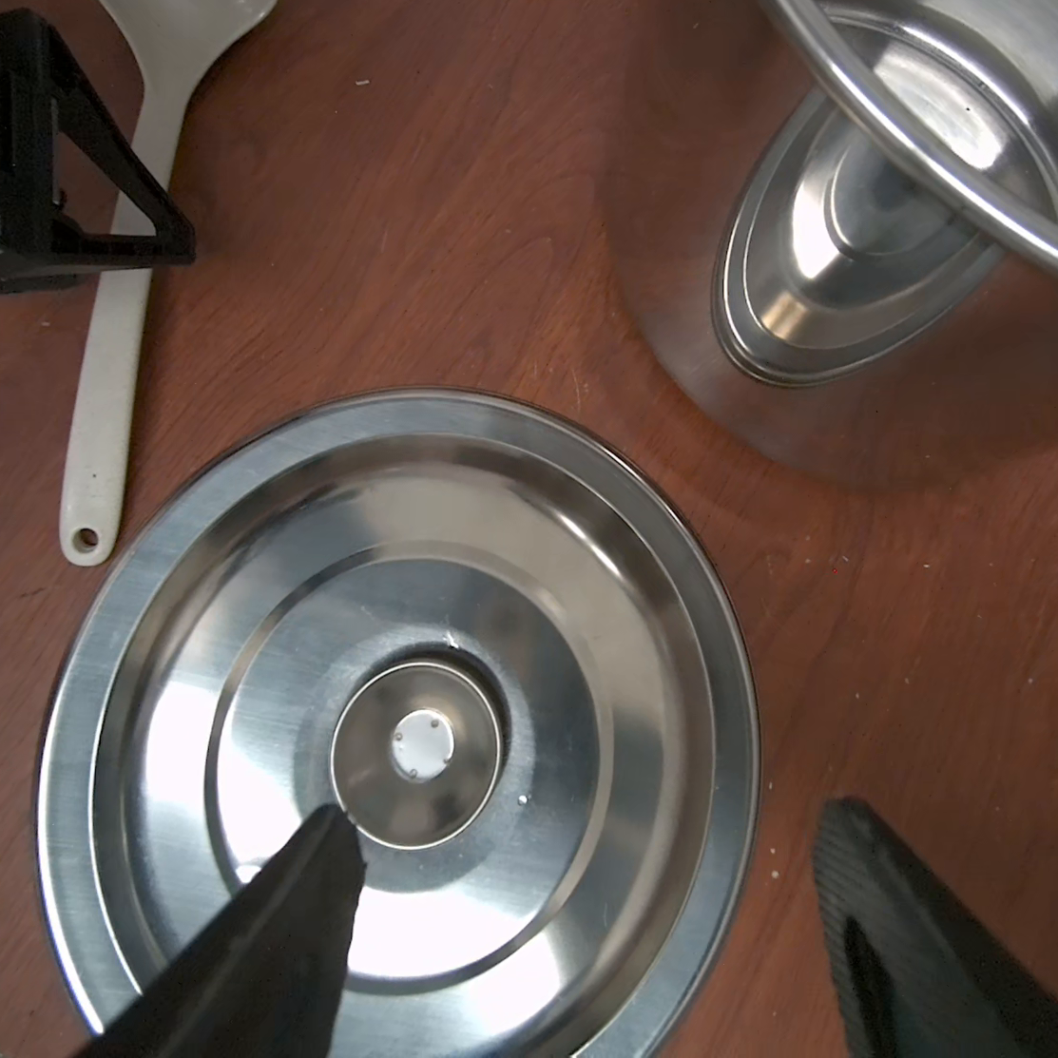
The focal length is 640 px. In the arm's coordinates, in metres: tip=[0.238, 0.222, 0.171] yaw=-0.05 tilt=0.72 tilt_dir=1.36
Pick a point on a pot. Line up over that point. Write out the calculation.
Pot: at (1027, 77)
Going straight down, the gripper lands at: (545, 728)
Offset right in the image ≈ 0.227 m
Offset up in the image ≈ 0.284 m
Image right, in the arm's axes = (cos(yaw), sin(yaw)) = (cos(-0.05), sin(-0.05)) = (0.999, -0.050)
Image up, in the arm's axes = (-sin(yaw), cos(yaw)) = (0.050, 0.999)
Move = offset right × image right + offset up × image up = 0.227 × (0.999, -0.050) + 0.284 × (0.050, 0.999) = (0.241, 0.272) m
Goal = tip + move = (0.238, 0.222) + (0.241, 0.272) = (0.479, 0.494) m
Length of the move = √(0.241² + 0.272²) = 0.363 m
Lined up to begin with (within 0.02 m)? 0.363 ≥ 0.02, so no
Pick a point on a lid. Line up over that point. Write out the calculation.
Lid: at (418, 624)
Going straight down, the gripper lands at: (545, 728)
Offset right in the image ≈ -0.049 m
Offset up in the image ≈ 0.035 m
Image right, in the arm's axes = (cos(yaw), sin(yaw)) = (cos(-0.05), sin(-0.05)) = (0.999, -0.050)
Image up, in the arm's axes = (-sin(yaw), cos(yaw)) = (0.050, 0.999)
Move = offset right × image right + offset up × image up = -0.049 × (0.999, -0.050) + 0.035 × (0.050, 0.999) = (-0.047, 0.037) m
Goal = tip + move = (0.238, 0.222) + (-0.047, 0.037) = (0.191, 0.259) m
Length of the move = √((-0.047)² + 0.037²) = 0.060 m
Lined up to begin with (within 0.02 m)? 0.060 ≥ 0.02, so no
